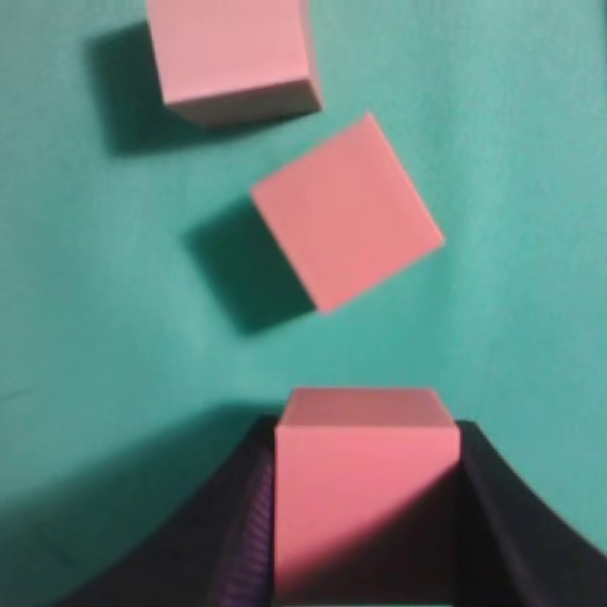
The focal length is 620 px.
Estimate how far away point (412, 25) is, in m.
0.152
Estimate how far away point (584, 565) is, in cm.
7.3
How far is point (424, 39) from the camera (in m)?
0.152
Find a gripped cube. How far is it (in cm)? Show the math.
Position in the image: (366, 458)
Endpoints: (276, 496), (454, 496)
Size in pixels = 454 - 276 = 178 px
Actual size ≈ 2.9 cm
Distance = focal length * actual size / size in pixels = 620 * 2.9 / 178 = 10.1 cm
